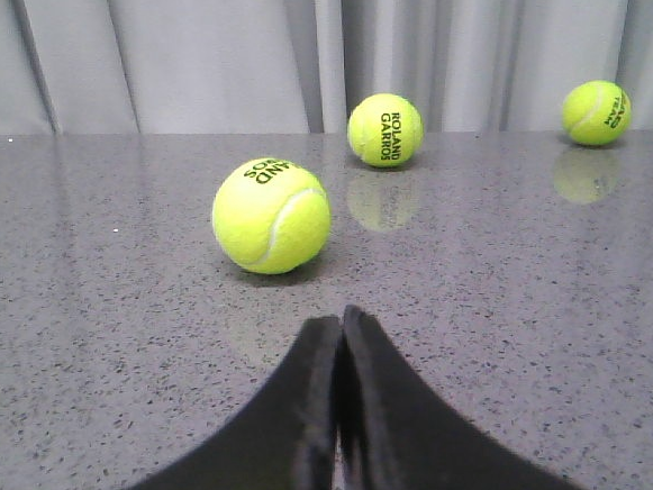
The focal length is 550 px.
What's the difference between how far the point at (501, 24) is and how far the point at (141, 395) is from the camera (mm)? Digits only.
361
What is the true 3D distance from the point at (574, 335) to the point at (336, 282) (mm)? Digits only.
126
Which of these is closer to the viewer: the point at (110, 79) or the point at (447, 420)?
point at (447, 420)
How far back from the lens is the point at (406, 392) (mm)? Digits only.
85
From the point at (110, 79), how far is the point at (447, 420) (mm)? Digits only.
623
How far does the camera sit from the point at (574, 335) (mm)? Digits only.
266
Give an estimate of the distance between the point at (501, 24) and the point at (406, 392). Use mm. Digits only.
603
